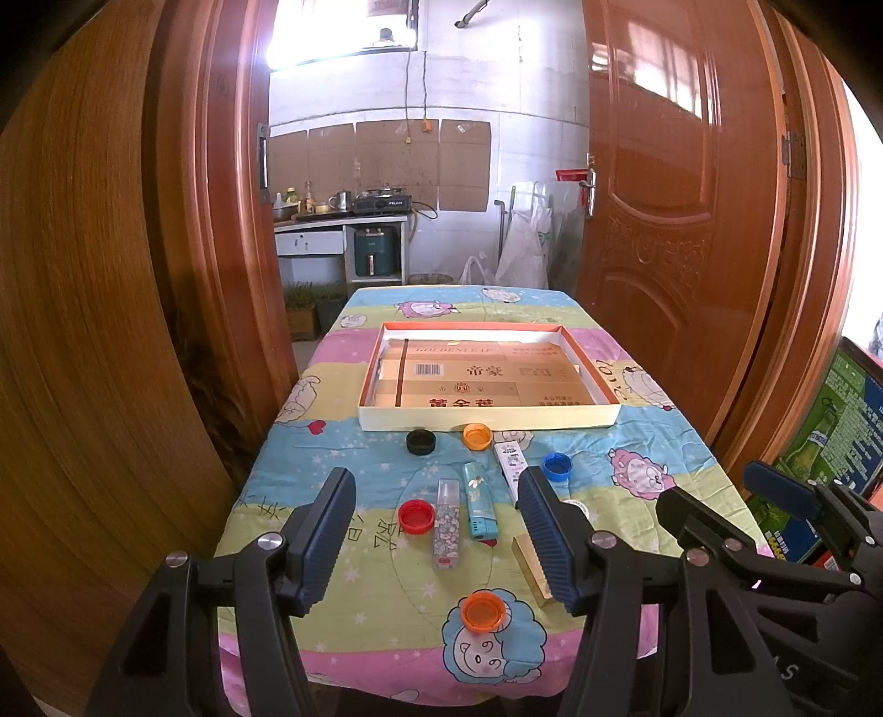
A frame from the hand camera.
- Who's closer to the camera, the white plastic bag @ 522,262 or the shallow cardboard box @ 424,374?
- the shallow cardboard box
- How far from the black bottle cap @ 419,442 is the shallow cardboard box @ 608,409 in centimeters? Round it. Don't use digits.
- twenty-two centimetres
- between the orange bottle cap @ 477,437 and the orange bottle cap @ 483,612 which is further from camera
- the orange bottle cap @ 477,437
